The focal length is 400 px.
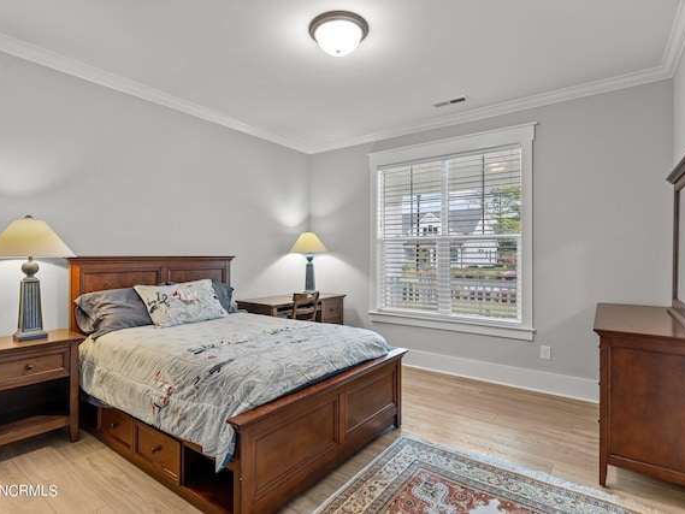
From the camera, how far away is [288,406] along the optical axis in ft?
6.24

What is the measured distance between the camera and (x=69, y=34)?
2.56 meters

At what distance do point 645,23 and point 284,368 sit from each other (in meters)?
2.97

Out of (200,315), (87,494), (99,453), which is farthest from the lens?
(200,315)

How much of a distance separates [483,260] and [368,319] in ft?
4.88

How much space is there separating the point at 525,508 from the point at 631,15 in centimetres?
281

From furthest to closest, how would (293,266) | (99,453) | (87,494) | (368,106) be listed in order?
(293,266)
(368,106)
(99,453)
(87,494)

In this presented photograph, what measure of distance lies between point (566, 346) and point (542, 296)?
1.50 feet

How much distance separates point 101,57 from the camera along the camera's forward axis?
2.85 metres

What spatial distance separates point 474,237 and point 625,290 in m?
1.29

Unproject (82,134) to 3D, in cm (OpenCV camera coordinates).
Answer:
(-201, -95, 305)

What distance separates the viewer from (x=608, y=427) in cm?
216

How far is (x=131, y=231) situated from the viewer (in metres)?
3.37

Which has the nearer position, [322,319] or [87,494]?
[87,494]

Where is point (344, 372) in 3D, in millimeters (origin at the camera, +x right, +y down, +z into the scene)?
(13, 683, 2362)

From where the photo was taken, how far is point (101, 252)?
316 cm

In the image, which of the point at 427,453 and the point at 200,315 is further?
the point at 200,315

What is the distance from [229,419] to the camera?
1.73 metres

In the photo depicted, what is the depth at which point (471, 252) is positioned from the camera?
401 cm

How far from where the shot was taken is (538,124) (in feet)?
11.9

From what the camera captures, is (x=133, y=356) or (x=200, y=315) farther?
(x=200, y=315)

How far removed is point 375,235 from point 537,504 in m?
3.09

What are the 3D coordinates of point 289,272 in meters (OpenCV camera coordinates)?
(-0.66, 0.19, 4.92)
